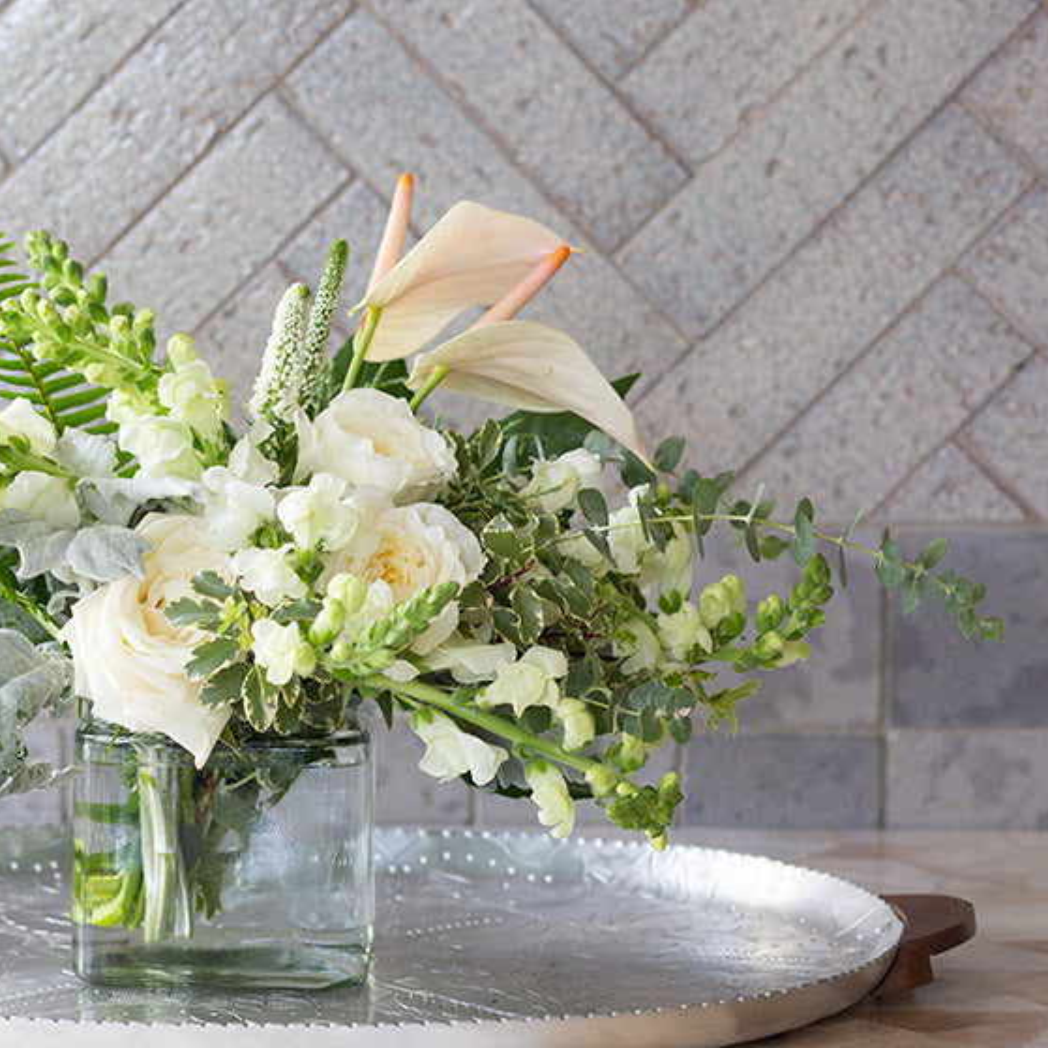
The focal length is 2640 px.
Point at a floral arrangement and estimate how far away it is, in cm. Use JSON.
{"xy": [280, 520], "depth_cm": 89.7}
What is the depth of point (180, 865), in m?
0.950
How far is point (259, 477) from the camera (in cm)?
91.2
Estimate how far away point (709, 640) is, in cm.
97.0
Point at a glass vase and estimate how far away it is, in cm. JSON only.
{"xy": [222, 863], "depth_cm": 94.9}
